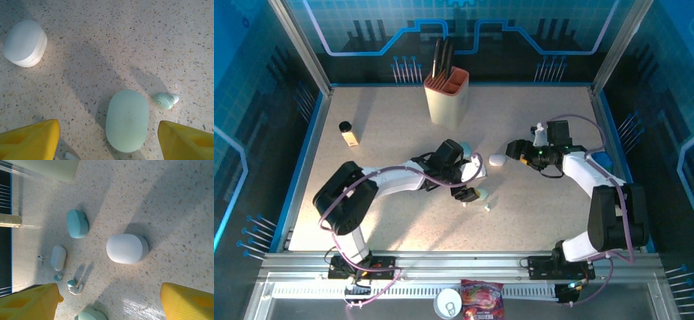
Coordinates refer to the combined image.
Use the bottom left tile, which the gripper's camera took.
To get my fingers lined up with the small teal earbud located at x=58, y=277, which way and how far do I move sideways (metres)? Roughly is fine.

Should be 0.12 metres to the left.

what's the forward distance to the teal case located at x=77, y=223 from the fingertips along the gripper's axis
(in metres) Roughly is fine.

0.16 metres more.

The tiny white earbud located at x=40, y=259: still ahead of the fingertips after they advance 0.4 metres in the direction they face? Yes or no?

no

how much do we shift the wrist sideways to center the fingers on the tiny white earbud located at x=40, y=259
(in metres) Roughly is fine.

From here, 0.20 metres to the left.

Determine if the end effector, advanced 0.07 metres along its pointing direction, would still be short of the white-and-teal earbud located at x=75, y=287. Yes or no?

yes

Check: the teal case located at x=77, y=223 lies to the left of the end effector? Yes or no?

yes

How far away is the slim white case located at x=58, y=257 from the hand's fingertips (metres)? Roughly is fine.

roughly 0.24 metres

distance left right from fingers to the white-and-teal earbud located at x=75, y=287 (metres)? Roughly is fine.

Should be 0.07 metres to the left.

